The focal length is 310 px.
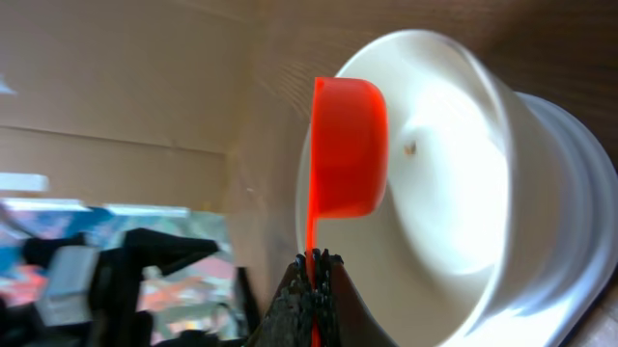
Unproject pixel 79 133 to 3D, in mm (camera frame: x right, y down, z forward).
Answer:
(-593, -101, 812)

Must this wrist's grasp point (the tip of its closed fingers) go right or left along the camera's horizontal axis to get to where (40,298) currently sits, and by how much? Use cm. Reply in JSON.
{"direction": "left", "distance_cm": 17.2}

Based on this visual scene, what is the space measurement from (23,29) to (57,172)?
0.353 metres

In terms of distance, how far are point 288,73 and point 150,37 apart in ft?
1.393

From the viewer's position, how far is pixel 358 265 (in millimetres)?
221

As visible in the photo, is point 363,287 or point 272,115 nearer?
point 363,287

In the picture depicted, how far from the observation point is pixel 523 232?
10.3cm

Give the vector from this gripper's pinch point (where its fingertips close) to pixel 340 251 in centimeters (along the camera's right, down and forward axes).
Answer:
(2.5, 2.3, 13.3)

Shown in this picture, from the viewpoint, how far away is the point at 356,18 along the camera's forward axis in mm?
386

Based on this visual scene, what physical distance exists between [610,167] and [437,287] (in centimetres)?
10.5

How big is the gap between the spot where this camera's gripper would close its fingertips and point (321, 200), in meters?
0.026

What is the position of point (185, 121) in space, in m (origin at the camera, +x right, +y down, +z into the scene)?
(-0.341, -0.142, 0.888)

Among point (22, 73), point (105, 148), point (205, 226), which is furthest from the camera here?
point (205, 226)

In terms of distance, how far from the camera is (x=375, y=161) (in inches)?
3.90

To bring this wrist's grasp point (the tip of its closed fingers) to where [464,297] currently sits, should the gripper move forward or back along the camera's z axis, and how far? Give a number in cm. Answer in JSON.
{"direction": "forward", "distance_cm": 7.5}

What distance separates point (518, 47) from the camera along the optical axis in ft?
0.665

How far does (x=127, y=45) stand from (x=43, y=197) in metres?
0.487

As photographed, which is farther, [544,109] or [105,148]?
[105,148]

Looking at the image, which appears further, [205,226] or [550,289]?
[205,226]

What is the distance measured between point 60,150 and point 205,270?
1.952 feet

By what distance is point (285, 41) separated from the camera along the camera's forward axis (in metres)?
0.623

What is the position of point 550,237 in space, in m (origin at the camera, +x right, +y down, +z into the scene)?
(0.102, 0.027, 0.129)

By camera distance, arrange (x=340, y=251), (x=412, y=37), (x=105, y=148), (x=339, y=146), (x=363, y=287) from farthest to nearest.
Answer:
(x=105, y=148) > (x=340, y=251) > (x=363, y=287) > (x=412, y=37) > (x=339, y=146)

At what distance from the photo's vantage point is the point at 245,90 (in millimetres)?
889

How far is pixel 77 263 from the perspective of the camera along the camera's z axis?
218 millimetres

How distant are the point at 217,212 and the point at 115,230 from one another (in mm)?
314

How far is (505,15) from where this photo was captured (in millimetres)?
212
